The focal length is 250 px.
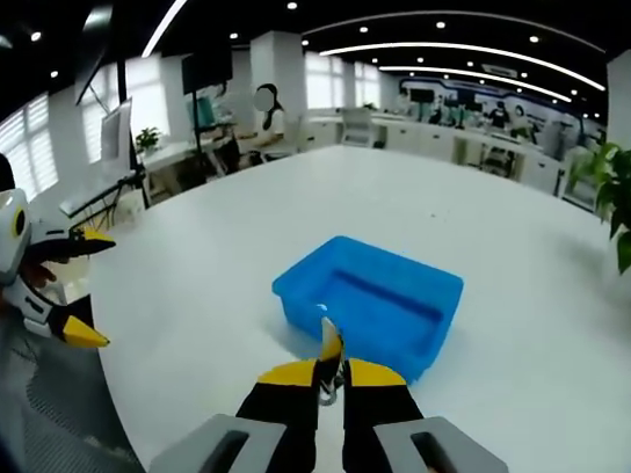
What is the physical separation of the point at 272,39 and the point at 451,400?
4.37m

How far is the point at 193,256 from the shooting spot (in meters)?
0.39

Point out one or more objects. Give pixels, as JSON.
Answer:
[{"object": "tweezers", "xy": [329, 343]}]

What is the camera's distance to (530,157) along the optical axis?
1548 millimetres

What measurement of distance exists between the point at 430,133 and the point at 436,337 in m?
2.57

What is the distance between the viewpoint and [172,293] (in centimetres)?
30.6

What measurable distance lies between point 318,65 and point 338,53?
676 millimetres

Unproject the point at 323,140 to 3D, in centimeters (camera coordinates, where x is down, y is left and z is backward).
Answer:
(-130.3, -9.1, -317.2)

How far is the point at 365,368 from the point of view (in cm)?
9.1

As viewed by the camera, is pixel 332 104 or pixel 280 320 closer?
pixel 280 320

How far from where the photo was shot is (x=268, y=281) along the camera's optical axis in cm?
32.6

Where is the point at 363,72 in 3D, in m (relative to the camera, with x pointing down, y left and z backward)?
(-4.080, -1.126, -5.021)

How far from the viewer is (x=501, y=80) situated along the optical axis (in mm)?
3230

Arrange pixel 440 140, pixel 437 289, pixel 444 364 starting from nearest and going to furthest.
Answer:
pixel 444 364
pixel 437 289
pixel 440 140

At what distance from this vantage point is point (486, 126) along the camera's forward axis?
12.095 feet

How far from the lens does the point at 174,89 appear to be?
122.56 inches

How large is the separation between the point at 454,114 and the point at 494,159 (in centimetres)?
172.9

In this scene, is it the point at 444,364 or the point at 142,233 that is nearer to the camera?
the point at 444,364
